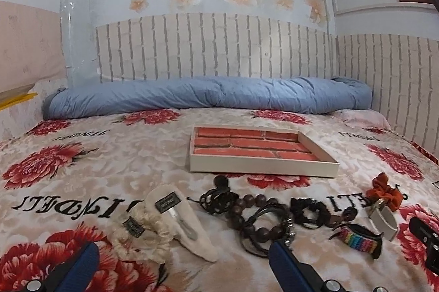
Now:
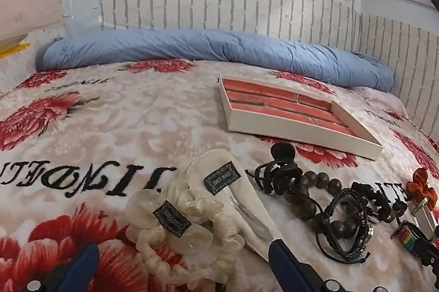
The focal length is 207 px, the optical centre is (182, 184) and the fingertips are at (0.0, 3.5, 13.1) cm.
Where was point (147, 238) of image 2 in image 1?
[116, 236]
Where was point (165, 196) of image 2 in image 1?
[130, 213]
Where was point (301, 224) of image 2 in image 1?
[233, 233]
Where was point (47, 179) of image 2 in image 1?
[59, 208]
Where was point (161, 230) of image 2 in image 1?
[126, 232]
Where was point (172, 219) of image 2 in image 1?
[132, 226]
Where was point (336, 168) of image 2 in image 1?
[283, 190]
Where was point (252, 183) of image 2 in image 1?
[193, 206]
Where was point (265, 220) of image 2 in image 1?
[197, 228]
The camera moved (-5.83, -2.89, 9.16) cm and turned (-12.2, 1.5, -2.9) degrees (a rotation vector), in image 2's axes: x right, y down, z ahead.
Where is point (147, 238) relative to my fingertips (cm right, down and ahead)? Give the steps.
Match in image 1: (116, 236)
Lens distortion: small
Corrected for the turn = (116, 236) rotated by (12.2, -1.5, 2.9) degrees = (111, 188)
Disparity in y = 188 - 238 = -50 px
Pixels from centre = 188 - 184 = 4 px
Depth = (focal length × move down - pixels from centre × move ahead) / disparity = (207 × (-2.89) - 4 × 9.16) / (-50) = (-598.23 - 36.64) / (-50) = -634.87 / (-50) = 12.7 cm
Right of the camera ≈ -2.3 cm
Down from the camera ≈ 3.4 cm
Offset = (right, down, depth) - fingertips = (-2.3, 3.4, 12.7) - (0.0, 3.5, 13.1) = (-2.3, -0.1, -0.4) cm
If I closed now, would that point be between the fingertips? maybe
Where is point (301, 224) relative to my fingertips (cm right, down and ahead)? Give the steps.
Match in image 1: (233, 233)
Lens distortion: too large to triangulate
Estimated depth ≈ 17.0 cm
Right of the camera ≈ 11.2 cm
Down from the camera ≈ 3.8 cm
Offset = (right, down, depth) - fingertips = (11.2, 3.8, 17.0) - (0.0, 3.5, 13.1) = (11.2, 0.3, 3.9) cm
If I closed now, would that point be between the fingertips? no
